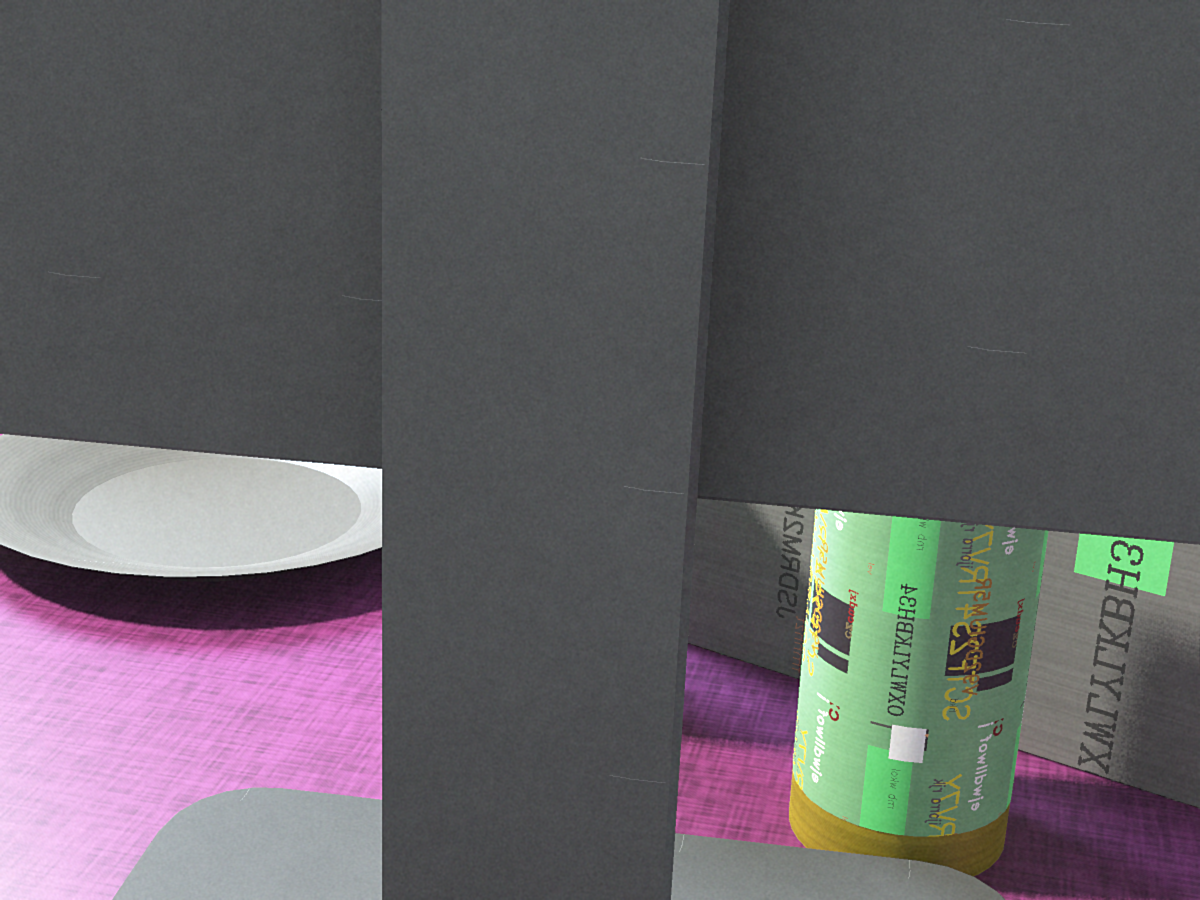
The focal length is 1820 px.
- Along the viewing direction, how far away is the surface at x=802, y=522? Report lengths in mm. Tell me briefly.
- Around 562 mm.
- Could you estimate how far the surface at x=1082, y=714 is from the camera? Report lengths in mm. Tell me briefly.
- Close to 527 mm.
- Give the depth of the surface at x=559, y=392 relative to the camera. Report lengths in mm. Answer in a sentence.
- I'd estimate 316 mm.
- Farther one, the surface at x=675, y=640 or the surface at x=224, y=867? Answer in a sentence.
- The surface at x=224, y=867 is the farther one.
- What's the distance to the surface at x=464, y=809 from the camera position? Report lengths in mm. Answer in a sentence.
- I'd say 348 mm.
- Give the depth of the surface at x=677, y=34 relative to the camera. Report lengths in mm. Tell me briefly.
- Somewhere near 292 mm.
